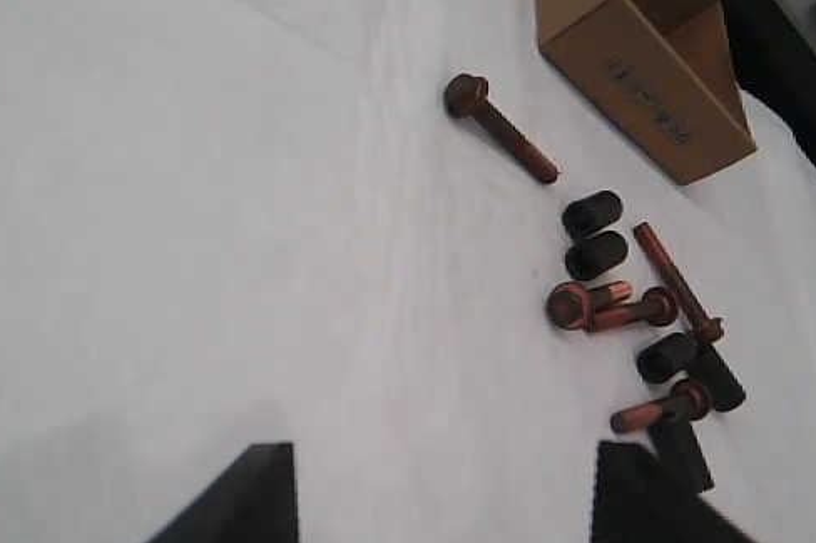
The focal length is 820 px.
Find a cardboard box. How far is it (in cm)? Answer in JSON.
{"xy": [626, 5], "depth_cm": 41.6}
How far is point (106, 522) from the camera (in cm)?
18.1
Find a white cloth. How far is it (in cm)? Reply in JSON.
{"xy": [206, 228], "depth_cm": 23.3}
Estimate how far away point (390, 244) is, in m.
0.288
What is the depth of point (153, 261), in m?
0.216
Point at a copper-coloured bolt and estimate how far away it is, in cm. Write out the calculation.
Pixel: (708, 328)
Edges: (644, 222), (715, 339)
Span in pixels = √((715 - 644)² + (339 - 222)²) = 137 px
True span ≈ 7.2 cm
Depth = focal length × true span / span in pixels = 820 × 7.2 / 137 = 43.1 cm
